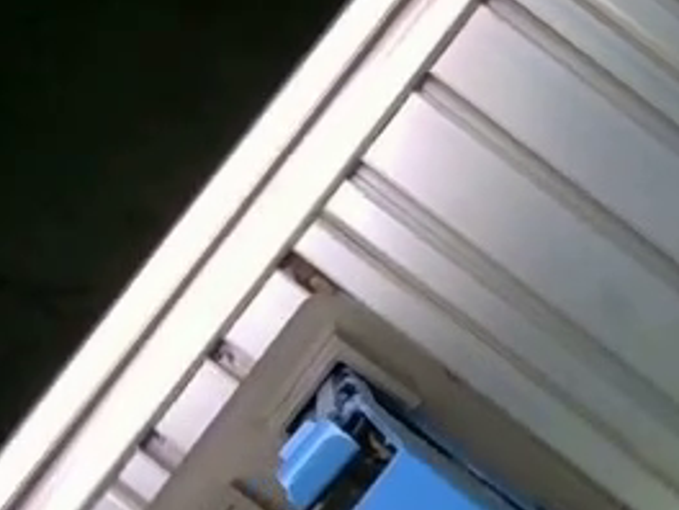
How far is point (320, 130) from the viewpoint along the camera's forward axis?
1.184ft

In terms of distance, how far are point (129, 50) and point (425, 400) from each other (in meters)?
0.913

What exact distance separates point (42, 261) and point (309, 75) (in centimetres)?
88.6

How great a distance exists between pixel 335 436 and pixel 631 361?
193mm

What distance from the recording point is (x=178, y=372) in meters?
0.359

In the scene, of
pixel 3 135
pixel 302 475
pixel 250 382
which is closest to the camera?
pixel 302 475

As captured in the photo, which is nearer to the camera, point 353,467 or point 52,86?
point 353,467

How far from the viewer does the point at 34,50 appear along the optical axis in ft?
3.854

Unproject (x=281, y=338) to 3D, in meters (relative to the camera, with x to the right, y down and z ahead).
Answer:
(-0.020, 0.029, 0.355)

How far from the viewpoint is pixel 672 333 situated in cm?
36.1

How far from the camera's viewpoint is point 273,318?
1.179 feet

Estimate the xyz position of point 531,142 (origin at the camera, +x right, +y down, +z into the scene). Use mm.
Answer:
(68, -40, 361)

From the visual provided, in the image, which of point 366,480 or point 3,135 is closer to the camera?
point 366,480

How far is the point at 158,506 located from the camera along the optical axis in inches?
13.84

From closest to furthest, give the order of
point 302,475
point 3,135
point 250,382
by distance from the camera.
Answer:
1. point 302,475
2. point 250,382
3. point 3,135

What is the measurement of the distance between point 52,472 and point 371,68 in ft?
0.594

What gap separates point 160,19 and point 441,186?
88.9cm

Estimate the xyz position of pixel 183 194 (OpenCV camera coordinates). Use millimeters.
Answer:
(-180, -71, 1177)

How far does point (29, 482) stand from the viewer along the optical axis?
359 mm

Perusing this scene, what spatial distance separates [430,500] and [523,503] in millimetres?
157

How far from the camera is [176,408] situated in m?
0.358

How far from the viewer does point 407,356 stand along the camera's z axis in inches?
14.02

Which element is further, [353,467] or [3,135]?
[3,135]
